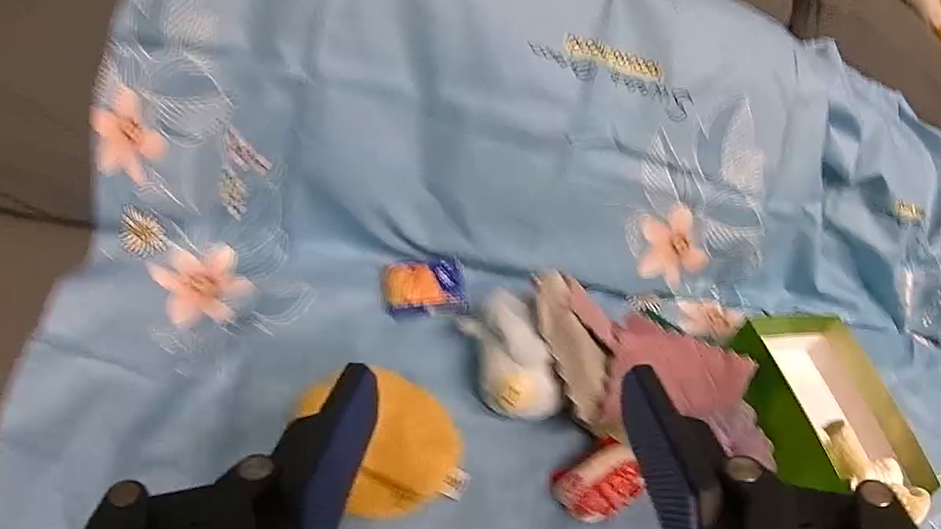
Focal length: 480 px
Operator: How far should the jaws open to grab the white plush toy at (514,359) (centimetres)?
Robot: That'd be about 5.6 cm.
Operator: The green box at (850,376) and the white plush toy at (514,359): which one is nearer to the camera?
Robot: Should be the white plush toy.
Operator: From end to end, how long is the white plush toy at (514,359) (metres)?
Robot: Maybe 0.107 m.
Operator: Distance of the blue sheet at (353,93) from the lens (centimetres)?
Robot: 41.6 cm or so.
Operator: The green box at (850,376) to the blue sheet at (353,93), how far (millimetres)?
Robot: They're about 655 mm apart.
